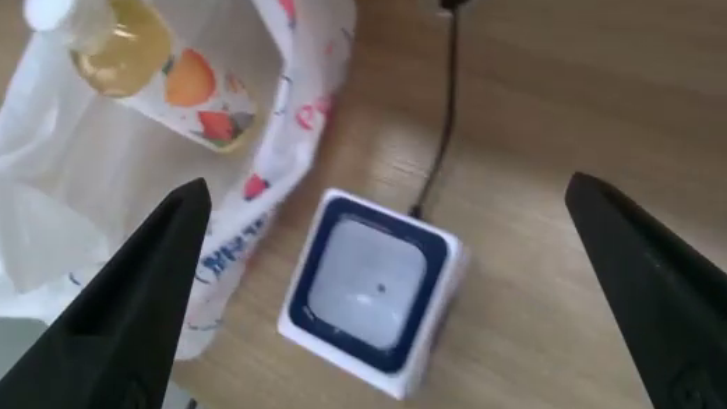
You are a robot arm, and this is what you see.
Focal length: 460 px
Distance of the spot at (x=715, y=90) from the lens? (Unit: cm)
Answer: Approx. 30.1 cm
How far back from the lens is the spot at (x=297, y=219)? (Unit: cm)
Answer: Approx. 36.6 cm
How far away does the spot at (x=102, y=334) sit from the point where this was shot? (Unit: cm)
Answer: Approx. 7.4 cm
